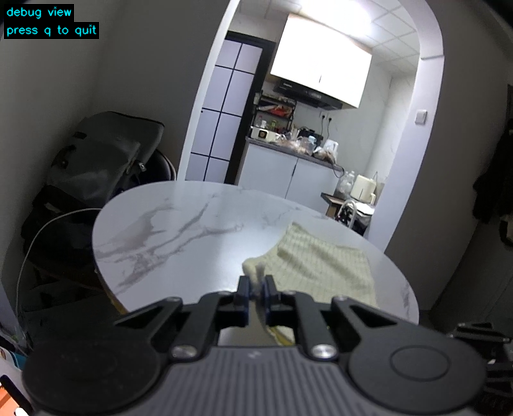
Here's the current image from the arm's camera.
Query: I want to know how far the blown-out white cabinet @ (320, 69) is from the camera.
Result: about 75.9 inches
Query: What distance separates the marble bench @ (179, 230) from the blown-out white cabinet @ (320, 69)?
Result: about 93.6 inches
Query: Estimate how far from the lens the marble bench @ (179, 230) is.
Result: about 13.1 inches
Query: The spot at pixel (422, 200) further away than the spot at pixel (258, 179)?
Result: no
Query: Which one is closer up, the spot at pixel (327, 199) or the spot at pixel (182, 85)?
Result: the spot at pixel (182, 85)
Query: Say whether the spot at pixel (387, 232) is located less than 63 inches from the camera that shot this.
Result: yes
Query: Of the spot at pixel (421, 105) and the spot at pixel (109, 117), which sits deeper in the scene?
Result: the spot at pixel (421, 105)
